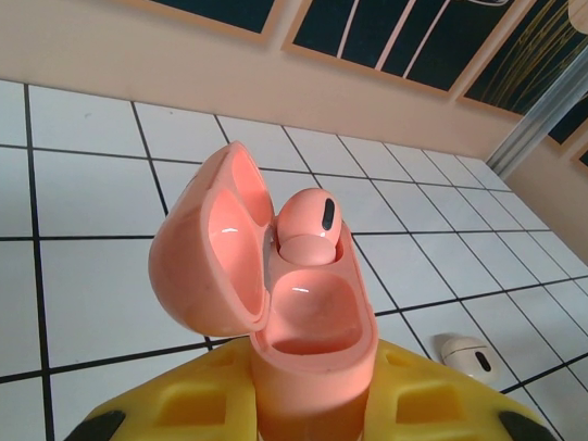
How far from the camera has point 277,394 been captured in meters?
0.068

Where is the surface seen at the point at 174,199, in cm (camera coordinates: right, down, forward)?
(-10.8, -1.9, 39.0)

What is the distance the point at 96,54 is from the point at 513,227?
644 millimetres

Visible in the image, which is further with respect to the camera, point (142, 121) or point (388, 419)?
point (142, 121)

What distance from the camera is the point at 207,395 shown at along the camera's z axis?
71 mm

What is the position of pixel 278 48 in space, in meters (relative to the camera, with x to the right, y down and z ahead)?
(-0.018, -0.202, 0.497)

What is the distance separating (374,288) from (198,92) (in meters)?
0.296

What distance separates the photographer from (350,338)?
0.075 m

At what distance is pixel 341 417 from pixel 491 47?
710 millimetres

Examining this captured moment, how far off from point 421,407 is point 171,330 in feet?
0.831

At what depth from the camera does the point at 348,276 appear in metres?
0.087

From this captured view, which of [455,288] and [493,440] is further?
[455,288]

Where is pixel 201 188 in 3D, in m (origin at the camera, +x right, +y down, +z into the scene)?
(-0.016, -0.006, 0.076)

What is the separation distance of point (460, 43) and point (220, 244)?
0.652 meters

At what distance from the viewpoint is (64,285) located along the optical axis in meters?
0.285

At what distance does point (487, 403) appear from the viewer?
0.212ft

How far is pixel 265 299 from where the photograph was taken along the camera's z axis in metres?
0.077

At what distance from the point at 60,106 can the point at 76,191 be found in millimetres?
117

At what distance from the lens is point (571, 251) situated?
73.3cm

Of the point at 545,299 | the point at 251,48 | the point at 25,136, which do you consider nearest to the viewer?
the point at 25,136

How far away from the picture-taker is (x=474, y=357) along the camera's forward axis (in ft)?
1.251

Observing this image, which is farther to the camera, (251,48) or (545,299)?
(545,299)

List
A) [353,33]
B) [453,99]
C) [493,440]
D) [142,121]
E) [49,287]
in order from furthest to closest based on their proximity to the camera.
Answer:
[453,99] > [353,33] > [142,121] > [49,287] > [493,440]
